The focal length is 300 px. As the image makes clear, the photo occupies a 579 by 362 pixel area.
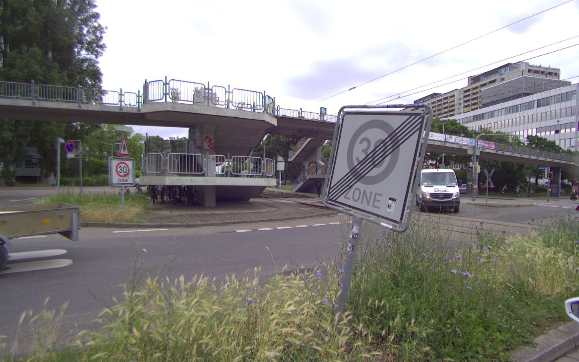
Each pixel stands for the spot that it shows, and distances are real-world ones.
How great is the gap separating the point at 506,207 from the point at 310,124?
47.5ft

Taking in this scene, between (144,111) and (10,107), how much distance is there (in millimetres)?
11797

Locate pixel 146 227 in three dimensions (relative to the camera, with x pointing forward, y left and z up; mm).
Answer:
(8927, 4360, -1265)

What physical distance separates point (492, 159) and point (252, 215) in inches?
1966

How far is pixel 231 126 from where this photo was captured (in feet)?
50.2

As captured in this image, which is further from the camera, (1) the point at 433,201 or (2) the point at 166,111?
(1) the point at 433,201

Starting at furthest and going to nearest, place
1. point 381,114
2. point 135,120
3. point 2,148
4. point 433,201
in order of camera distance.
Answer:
point 2,148 → point 135,120 → point 433,201 → point 381,114

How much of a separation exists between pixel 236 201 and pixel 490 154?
3683cm

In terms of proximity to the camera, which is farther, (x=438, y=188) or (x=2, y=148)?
(x=2, y=148)

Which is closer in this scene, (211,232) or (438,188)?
(211,232)

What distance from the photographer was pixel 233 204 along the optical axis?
14923mm

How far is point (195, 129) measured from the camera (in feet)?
56.8

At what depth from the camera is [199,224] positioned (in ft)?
31.6

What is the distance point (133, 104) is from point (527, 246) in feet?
67.9

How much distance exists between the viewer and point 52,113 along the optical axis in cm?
1839

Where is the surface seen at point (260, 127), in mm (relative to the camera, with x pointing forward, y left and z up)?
(15679, 1663, 2843)

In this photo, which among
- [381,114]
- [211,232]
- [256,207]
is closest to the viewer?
[381,114]

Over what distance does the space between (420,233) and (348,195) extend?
659 cm

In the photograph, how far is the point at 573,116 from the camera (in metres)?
74.3

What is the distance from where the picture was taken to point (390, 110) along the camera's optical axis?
233cm

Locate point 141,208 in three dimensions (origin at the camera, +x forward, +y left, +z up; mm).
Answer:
(11887, 6001, -993)

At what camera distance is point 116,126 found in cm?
7744

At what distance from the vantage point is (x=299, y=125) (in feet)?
81.2
